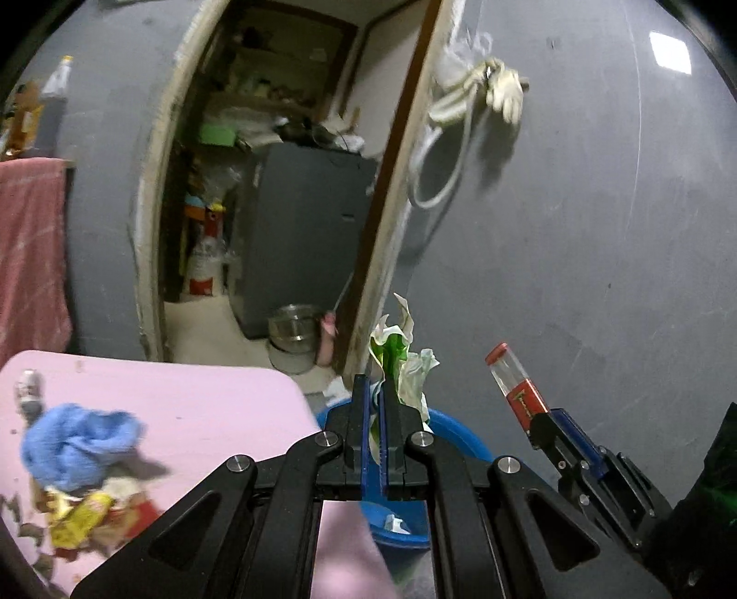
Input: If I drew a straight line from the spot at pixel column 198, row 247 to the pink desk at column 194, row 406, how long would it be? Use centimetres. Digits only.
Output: 139.4
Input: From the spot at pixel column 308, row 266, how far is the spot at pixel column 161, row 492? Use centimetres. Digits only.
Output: 107.2
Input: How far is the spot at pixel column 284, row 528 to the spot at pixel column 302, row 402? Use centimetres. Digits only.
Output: 26.1
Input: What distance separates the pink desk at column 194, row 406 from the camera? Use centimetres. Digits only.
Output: 23.5
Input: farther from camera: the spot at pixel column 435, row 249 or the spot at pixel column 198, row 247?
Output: spot at pixel column 198, row 247
